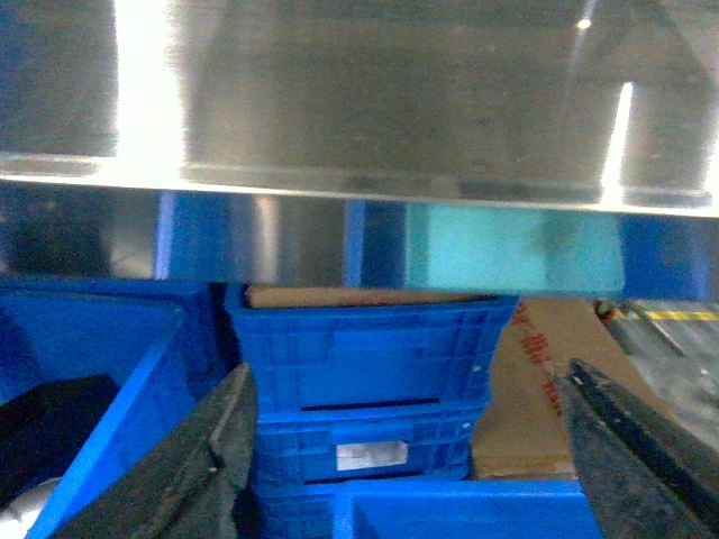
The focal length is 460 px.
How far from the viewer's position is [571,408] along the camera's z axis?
98 mm

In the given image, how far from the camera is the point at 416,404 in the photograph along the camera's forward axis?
558 millimetres

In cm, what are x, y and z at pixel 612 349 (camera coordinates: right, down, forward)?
(47.1, 13.5, 90.0)

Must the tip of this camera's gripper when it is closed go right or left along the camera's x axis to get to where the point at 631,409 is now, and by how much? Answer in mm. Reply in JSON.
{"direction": "right", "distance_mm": 37}

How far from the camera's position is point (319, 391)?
526 millimetres

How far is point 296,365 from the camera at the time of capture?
49.6 cm

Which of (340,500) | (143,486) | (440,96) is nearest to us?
(143,486)

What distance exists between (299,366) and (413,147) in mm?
290

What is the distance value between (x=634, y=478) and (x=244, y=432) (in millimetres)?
72

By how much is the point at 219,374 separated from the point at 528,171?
1.361 ft

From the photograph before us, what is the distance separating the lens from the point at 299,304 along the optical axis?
0.495 meters

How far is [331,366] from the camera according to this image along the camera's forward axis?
50.6 cm

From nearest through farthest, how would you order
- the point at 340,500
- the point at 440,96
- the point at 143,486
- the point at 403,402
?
the point at 143,486, the point at 440,96, the point at 340,500, the point at 403,402

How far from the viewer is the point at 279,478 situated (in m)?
0.611

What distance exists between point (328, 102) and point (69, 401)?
0.464 metres

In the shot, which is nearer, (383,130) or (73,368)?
(383,130)

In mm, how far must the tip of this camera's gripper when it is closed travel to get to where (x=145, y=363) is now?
386

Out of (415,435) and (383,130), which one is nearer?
(383,130)

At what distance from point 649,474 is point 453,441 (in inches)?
21.77

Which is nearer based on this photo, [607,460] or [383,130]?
[607,460]

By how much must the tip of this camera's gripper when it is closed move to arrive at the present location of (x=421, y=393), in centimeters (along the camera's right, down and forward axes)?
(5.0, 11.2, 44.8)

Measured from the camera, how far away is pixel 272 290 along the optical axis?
49.9 cm

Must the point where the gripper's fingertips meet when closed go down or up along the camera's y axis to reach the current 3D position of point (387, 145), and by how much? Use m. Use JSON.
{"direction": "up", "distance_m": 0.111}

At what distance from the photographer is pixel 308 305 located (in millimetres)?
496

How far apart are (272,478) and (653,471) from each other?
0.611 metres

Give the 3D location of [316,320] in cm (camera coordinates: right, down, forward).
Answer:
(-5.8, 4.1, 47.6)

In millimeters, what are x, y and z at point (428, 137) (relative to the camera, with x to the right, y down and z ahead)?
(35, -90, 287)
